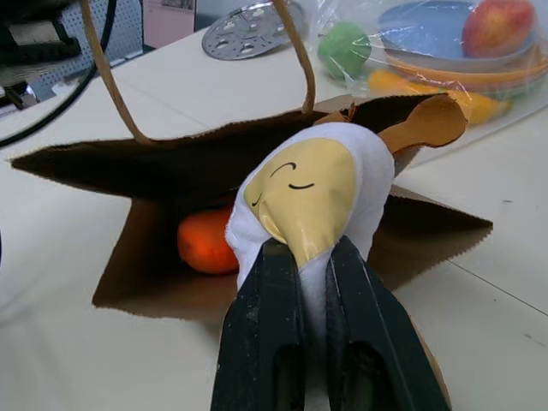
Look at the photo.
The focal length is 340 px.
Q1. Do you see a white egg-shaped toy anywhere? (yes/no)
A1. yes

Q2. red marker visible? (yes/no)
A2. no

